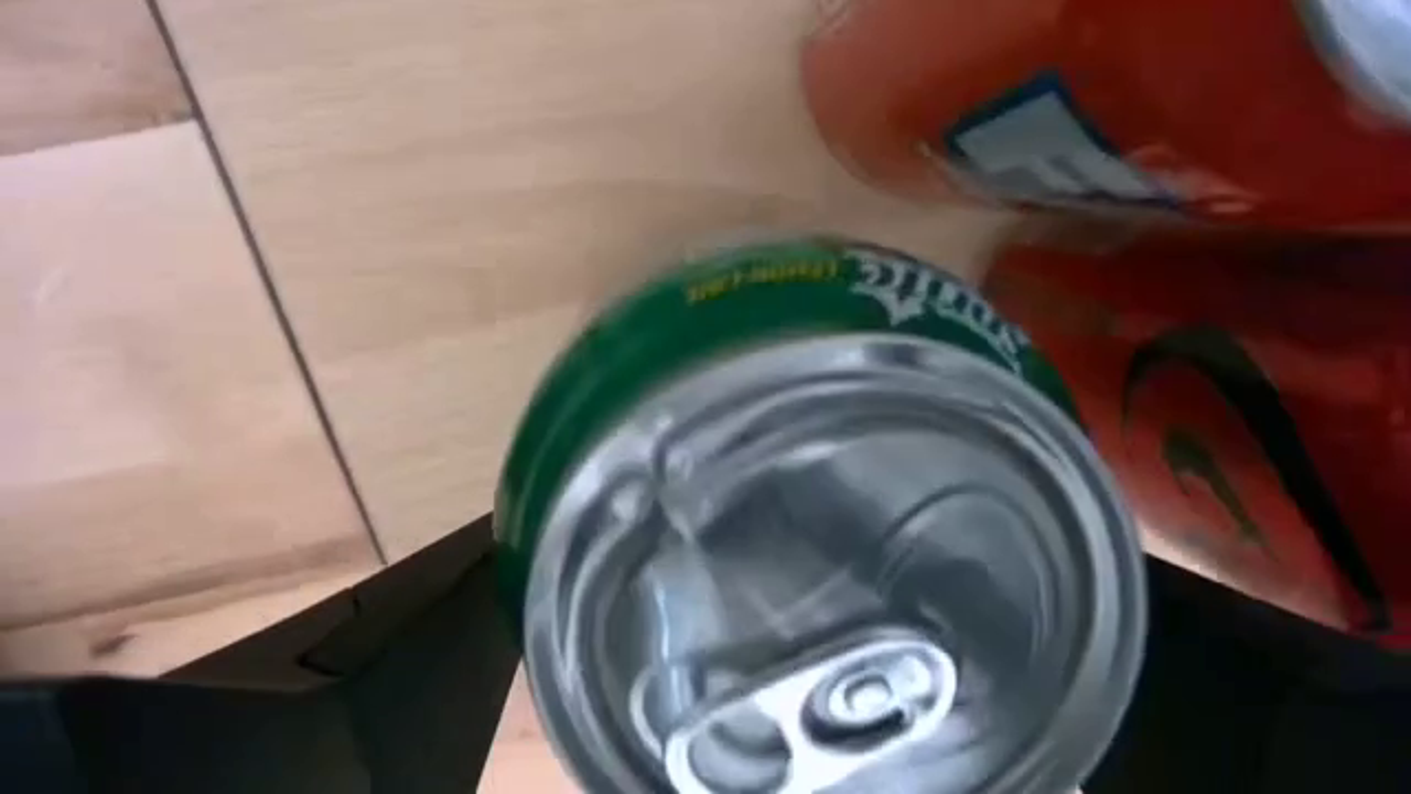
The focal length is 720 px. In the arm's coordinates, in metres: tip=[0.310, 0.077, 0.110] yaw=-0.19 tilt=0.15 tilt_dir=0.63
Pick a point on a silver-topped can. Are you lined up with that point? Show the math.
Silver-topped can: at (816, 530)
Spot straight below the gripper: (770, 522)
Error right in the picture ~ -0.003 m
Error up in the picture ~ 0.018 m
Picture right, in the arm's axes = (cos(yaw), sin(yaw)) = (cos(-0.19), sin(-0.19)) = (0.982, -0.189)
Picture up, in the arm's axes = (-sin(yaw), cos(yaw)) = (0.189, 0.982)
Move = error right * picture right + error up * picture up = -0.003 * (0.982, -0.189) + 0.018 * (0.189, 0.982) = (0.000, 0.018) m
Target = tip + move = (0.310, 0.077) + (0.000, 0.018) = (0.310, 0.095) m
Distance to move = sqrt(0.000**2 + 0.018**2) = 0.018 m
Lined up (within 0.02 m)? 0.018 < 0.02, so yes
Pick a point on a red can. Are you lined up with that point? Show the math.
Red can: at (1290, 153)
Spot straight below the gripper: (770, 522)
Error right in the picture ~ 0.039 m
Error up in the picture ~ 0.051 m
Picture right, in the arm's axes = (cos(yaw), sin(yaw)) = (cos(-0.19), sin(-0.19)) = (0.982, -0.189)
Picture up, in the arm's axes = (-sin(yaw), cos(yaw)) = (0.189, 0.982)
Move = error right * picture right + error up * picture up = 0.039 * (0.982, -0.189) + 0.051 * (0.189, 0.982) = (0.048, 0.043) m
Target = tip + move = (0.310, 0.077) + (0.048, 0.043) = (0.358, 0.120) m
Distance to move = sqrt(0.048**2 + 0.043**2) = 0.064 m
Lined up (within 0.02 m)? 0.064 >= 0.02, so no
